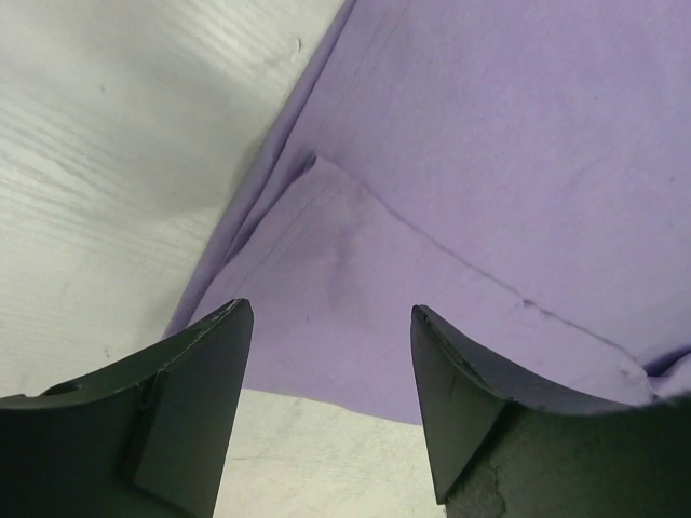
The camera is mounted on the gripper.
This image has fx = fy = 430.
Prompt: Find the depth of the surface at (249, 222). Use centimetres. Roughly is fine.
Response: Roughly 19 cm.

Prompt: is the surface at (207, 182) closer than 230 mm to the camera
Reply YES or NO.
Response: YES.

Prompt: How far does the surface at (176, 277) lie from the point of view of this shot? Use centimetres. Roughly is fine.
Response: Roughly 19 cm.

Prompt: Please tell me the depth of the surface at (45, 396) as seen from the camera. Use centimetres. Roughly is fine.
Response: Roughly 7 cm.

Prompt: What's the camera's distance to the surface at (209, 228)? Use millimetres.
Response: Roughly 186 mm.

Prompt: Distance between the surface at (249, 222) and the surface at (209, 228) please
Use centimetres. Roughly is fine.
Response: Roughly 2 cm.

